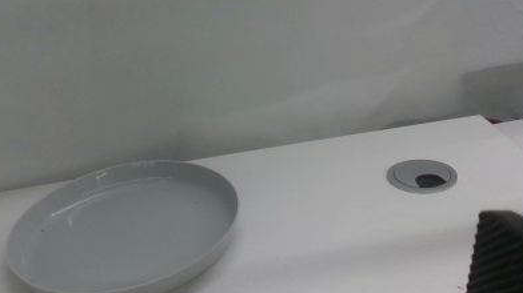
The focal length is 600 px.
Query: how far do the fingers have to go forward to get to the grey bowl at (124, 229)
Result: Approximately 33 centimeters.
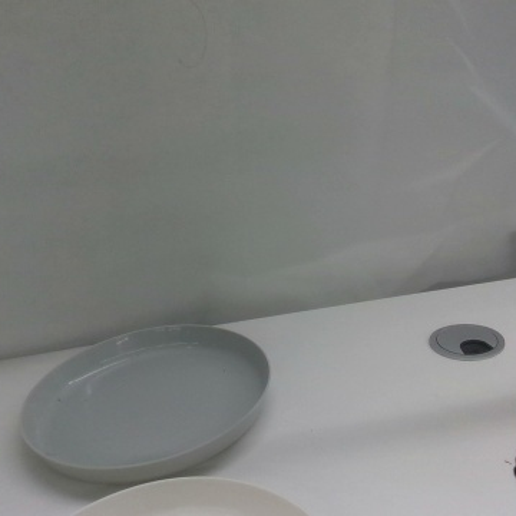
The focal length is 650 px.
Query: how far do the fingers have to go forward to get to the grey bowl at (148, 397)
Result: Approximately 34 centimeters.
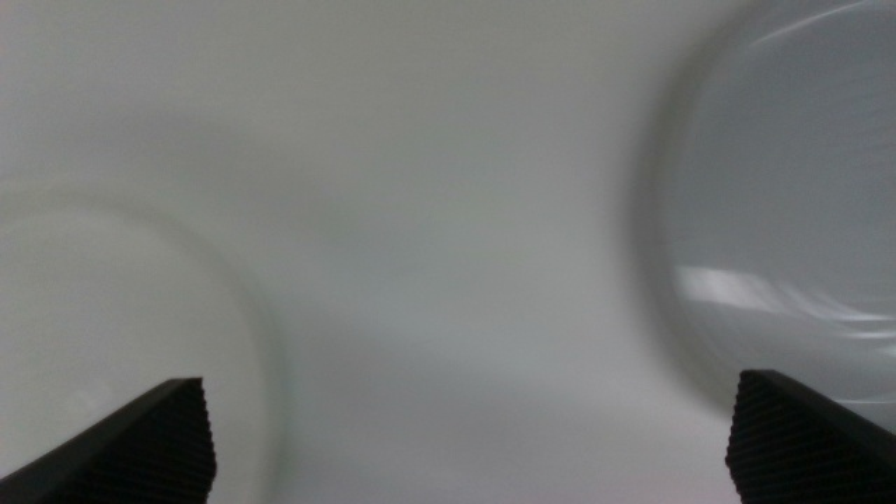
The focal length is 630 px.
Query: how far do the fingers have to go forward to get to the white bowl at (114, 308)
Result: Approximately 13 centimeters.
